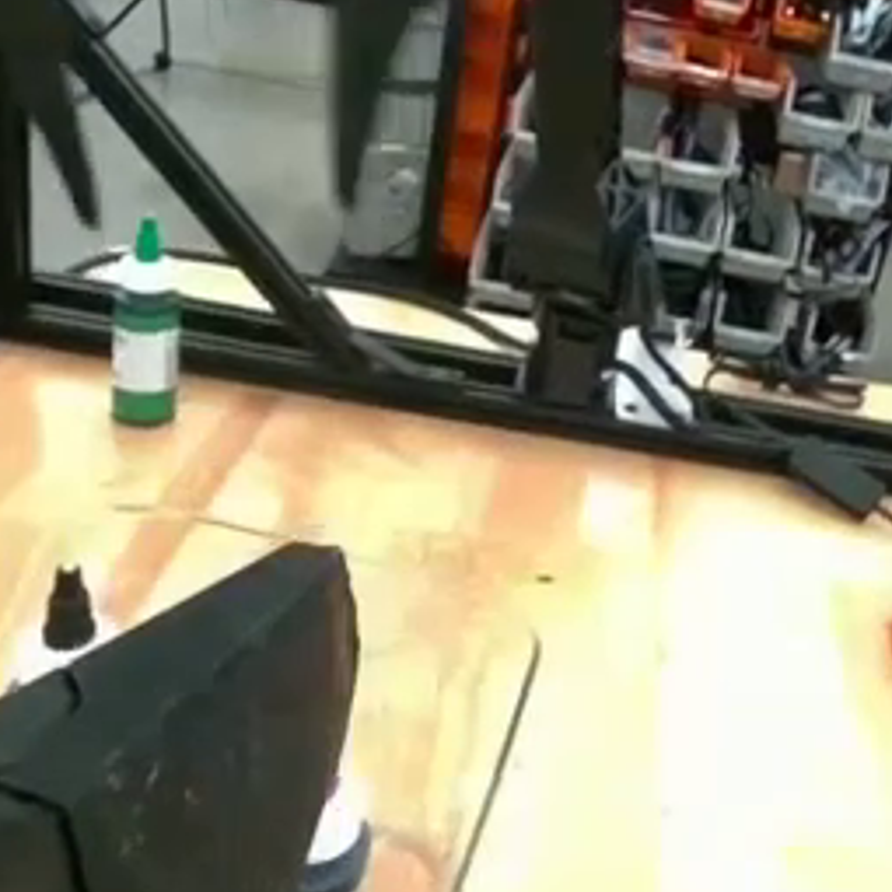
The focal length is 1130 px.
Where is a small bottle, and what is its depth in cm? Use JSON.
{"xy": [141, 281], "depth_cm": 60.8}
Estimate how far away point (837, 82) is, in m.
2.080
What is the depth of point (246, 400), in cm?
67.7
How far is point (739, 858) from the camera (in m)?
0.422
